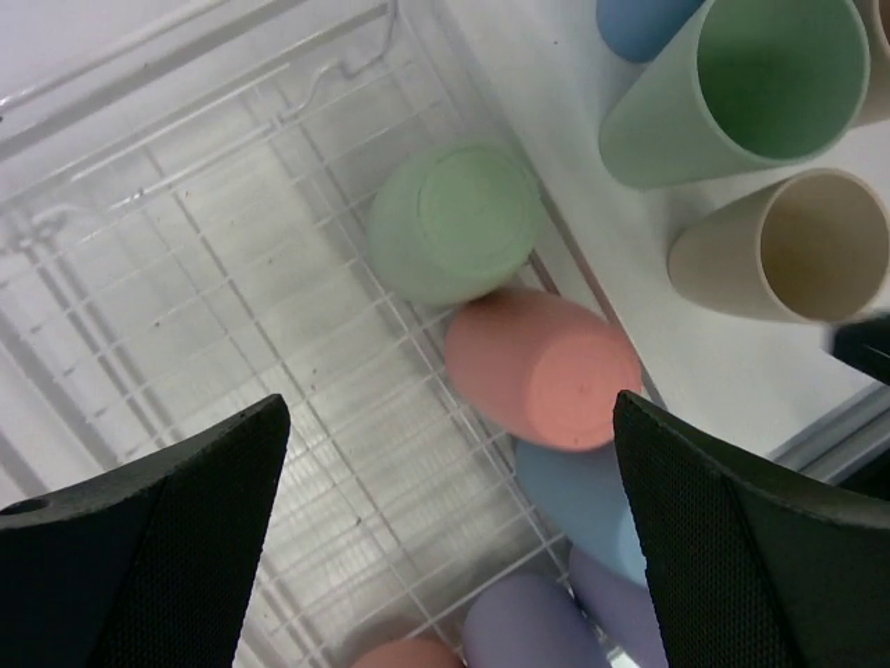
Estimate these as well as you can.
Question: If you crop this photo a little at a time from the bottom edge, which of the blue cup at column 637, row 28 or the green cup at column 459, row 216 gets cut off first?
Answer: the green cup

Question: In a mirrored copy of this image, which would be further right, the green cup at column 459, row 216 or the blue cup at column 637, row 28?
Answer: the green cup

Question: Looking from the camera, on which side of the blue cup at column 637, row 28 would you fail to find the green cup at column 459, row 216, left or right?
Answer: right

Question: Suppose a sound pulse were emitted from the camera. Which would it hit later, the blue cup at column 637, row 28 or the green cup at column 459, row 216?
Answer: the blue cup

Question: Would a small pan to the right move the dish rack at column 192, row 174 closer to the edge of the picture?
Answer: yes

